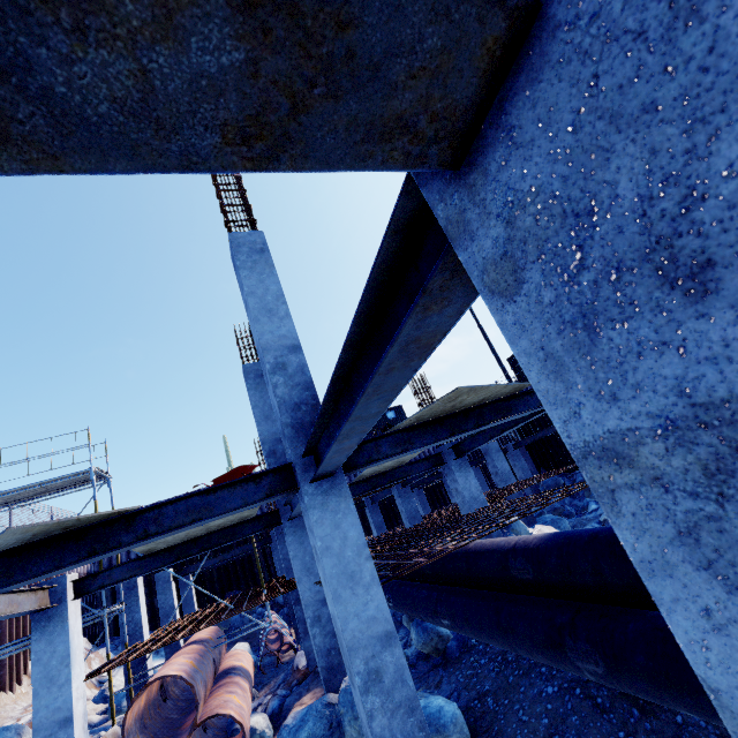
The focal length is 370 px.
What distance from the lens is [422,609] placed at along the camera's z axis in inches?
287

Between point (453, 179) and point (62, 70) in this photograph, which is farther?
point (453, 179)

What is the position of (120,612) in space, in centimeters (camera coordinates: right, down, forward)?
(-751, 737, 1116)

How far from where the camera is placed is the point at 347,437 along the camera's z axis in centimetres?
322

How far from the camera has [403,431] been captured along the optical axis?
231 inches

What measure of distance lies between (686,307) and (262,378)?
10753mm

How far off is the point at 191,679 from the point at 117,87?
9.99 m

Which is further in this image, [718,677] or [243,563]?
[243,563]

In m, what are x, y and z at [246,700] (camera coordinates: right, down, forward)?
(-2.95, 7.95, 8.85)

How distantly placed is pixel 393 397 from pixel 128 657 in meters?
10.3

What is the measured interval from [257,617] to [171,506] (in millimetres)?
20824

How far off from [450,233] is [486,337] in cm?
2832

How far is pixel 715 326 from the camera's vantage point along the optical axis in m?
0.53

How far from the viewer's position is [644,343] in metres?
0.63

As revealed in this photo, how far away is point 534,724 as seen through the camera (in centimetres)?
510

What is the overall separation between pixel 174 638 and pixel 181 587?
45.2 ft

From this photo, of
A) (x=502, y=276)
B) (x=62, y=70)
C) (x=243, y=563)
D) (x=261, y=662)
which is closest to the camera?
(x=62, y=70)

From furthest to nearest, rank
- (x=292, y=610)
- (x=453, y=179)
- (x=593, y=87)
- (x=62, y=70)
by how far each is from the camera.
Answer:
(x=292, y=610) → (x=453, y=179) → (x=593, y=87) → (x=62, y=70)

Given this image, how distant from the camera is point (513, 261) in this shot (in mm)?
846

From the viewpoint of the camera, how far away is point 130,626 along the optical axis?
11.3 m

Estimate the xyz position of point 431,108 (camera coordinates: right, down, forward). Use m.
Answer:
(0.13, -0.54, 0.77)

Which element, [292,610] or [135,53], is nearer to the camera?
[135,53]

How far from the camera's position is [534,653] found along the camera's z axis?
4.35 meters
